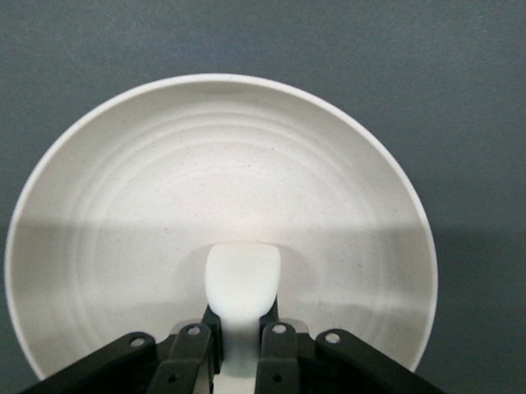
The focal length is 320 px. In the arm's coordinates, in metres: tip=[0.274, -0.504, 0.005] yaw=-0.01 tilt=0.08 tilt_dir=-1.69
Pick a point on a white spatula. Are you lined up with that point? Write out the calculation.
White spatula: pixel (241, 284)
Where the gripper would land: (245, 320)
Gap right in the image ≈ 0.001 m
Gap up in the image ≈ 0.032 m
Image right, in the arm's axes = (cos(yaw), sin(yaw)) = (cos(-0.01), sin(-0.01)) = (1.000, -0.010)
Image up, in the arm's axes = (-sin(yaw), cos(yaw)) = (0.010, 1.000)
Move = gap right · image right + gap up · image up = 0.001 · (1.000, -0.010) + 0.032 · (0.010, 1.000) = (0.001, 0.032) m
Target = tip + move = (0.274, -0.504) + (0.001, 0.032) = (0.275, -0.472) m
Length of the move = √(0.001² + 0.032²) = 0.032 m
Lined up (within 0.02 m)? 0.032 ≥ 0.02, so no
